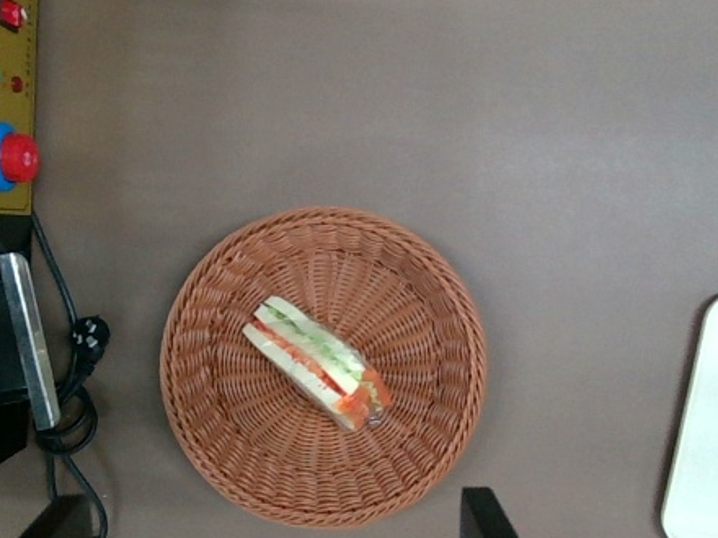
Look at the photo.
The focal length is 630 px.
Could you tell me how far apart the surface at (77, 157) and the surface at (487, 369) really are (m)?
Around 0.446 meters, point to point.
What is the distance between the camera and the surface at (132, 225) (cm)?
Roughly 61.1 centimeters from the viewpoint.
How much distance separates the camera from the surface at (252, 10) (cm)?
About 59.8 centimeters from the camera.
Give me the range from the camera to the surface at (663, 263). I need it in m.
I'd estimate 0.614 meters.
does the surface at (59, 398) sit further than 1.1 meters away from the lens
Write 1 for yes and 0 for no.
0
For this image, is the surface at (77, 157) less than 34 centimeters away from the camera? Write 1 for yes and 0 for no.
0
